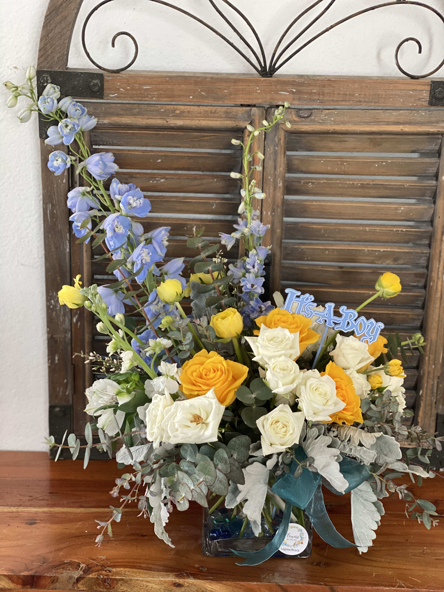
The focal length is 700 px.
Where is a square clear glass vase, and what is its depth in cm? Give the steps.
Pixel: (244, 537)
Edges: (202, 532), (311, 535)
Apparent span = sqrt((311 - 202)**2 + (535 - 532)**2) = 109 px
Real span ~ 12.9 cm
Distance = focal length * real span / apparent span = 700 * 12.9 / 109 = 82.8 cm
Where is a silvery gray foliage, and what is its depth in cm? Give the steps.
Pixel: (364, 515)
Edges: (364, 481), (364, 552)
Apparent span = 552 - 481 = 71 px
Real span ~ 7.9 cm
Distance = focal length * real span / apparent span = 700 * 7.9 / 71 = 77.9 cm
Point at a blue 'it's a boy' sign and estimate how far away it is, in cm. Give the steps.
Pixel: (331, 320)
Edges: (287, 298), (379, 333)
Apparent span = sqrt((379 - 287)**2 + (333 - 298)**2) = 98 px
Real span ~ 11.2 cm
Distance = focal length * real span / apparent span = 700 * 11.2 / 98 = 80.0 cm
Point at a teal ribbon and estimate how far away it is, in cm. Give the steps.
Pixel: (308, 502)
Edges: (237, 564), (353, 459)
Apparent span = sqrt((353 - 237)**2 + (564 - 459)**2) = 156 px
Real span ~ 17.0 cm
Distance = focal length * real span / apparent span = 700 * 17.0 / 156 = 76.3 cm
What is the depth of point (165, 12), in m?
0.985
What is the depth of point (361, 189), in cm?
98.5
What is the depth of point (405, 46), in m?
0.988
